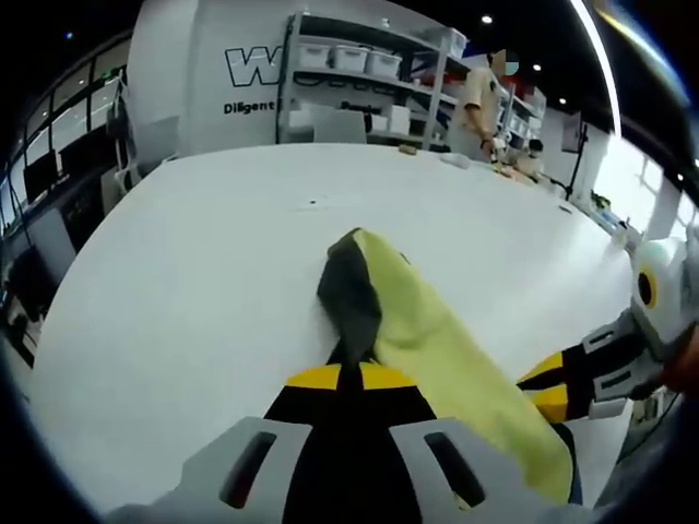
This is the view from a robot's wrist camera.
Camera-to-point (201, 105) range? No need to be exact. 150 centimeters
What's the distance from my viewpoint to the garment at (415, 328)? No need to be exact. 16 centimeters
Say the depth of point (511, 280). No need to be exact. 27 centimeters
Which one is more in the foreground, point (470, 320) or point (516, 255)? point (470, 320)
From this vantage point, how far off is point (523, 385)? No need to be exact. 13 centimeters
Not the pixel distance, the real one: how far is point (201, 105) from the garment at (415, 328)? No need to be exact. 258 centimeters
